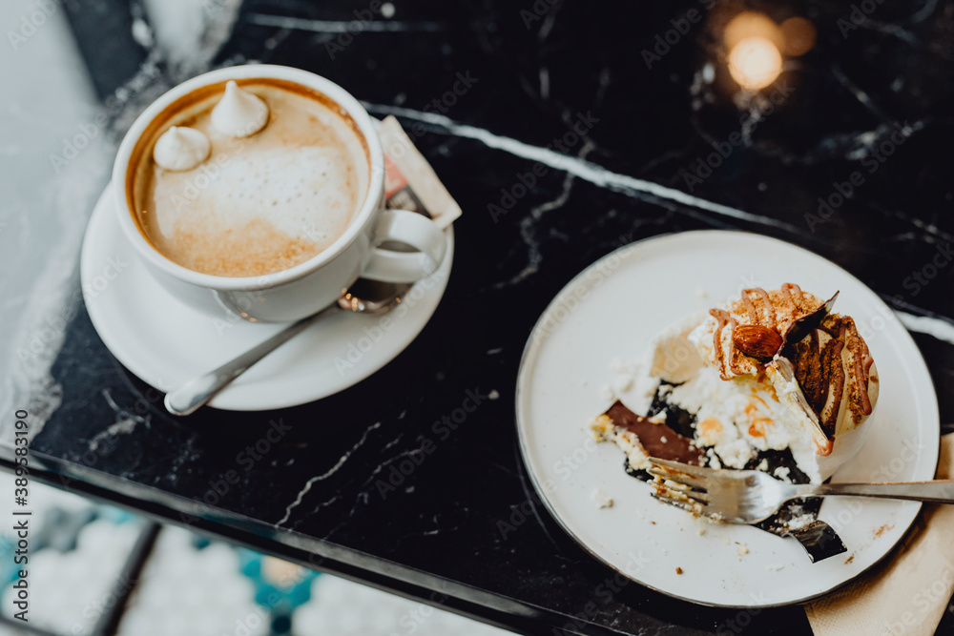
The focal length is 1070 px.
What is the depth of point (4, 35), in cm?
54.2
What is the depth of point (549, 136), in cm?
51.9
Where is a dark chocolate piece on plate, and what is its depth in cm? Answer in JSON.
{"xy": [655, 437], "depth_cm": 44.5}
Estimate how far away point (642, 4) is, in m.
0.552
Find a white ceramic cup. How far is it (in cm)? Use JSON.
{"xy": [315, 271], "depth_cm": 40.6}
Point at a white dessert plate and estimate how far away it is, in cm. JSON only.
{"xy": [671, 531], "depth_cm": 42.9}
